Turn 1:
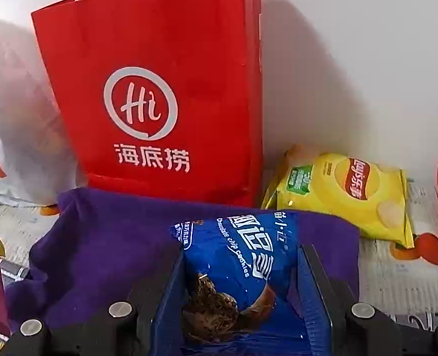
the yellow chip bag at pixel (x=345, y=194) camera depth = 33.7cm
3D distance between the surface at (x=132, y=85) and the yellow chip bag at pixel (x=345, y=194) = 26.3cm
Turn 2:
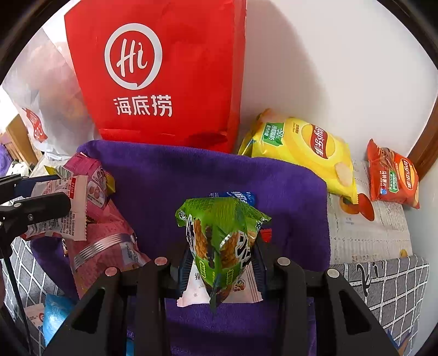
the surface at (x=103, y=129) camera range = 21.4cm
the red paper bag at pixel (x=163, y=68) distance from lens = 13.0cm
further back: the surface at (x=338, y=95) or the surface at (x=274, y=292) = the surface at (x=338, y=95)
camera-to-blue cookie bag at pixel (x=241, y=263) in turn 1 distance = 10.1cm
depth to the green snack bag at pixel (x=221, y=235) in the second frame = 7.4cm
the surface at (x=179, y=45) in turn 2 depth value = 10.8cm
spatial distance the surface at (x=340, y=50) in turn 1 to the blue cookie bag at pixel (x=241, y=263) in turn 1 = 31.5cm
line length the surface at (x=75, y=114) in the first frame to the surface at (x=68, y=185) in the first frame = 12.6cm
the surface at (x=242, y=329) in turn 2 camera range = 10.9cm
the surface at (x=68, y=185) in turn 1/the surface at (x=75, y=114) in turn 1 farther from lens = the surface at (x=68, y=185) in turn 1
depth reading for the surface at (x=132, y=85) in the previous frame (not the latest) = 28.1cm
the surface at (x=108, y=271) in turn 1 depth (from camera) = 32.2cm
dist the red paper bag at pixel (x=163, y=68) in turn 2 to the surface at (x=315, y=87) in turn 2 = 22.5cm
